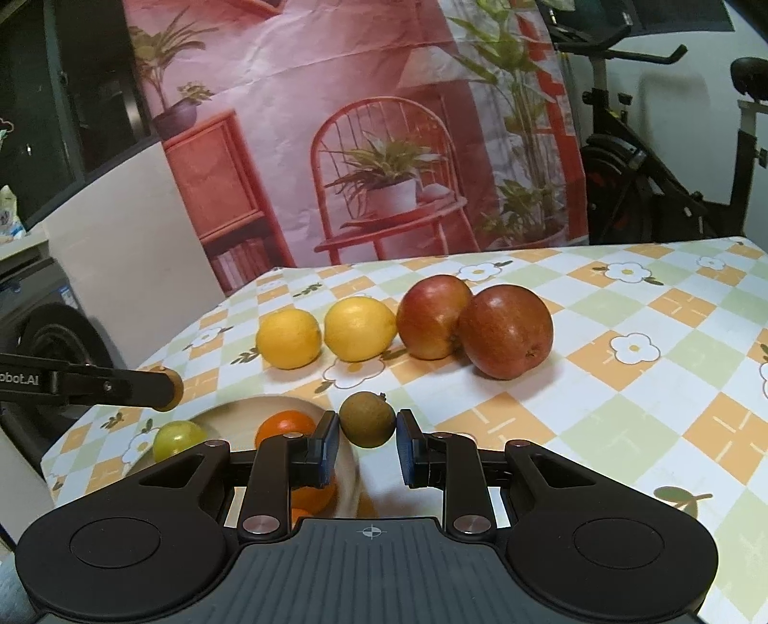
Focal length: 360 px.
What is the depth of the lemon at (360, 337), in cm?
29.9
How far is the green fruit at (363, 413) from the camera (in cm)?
14.5
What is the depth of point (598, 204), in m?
1.055
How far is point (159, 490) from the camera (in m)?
0.060
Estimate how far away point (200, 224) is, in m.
0.816
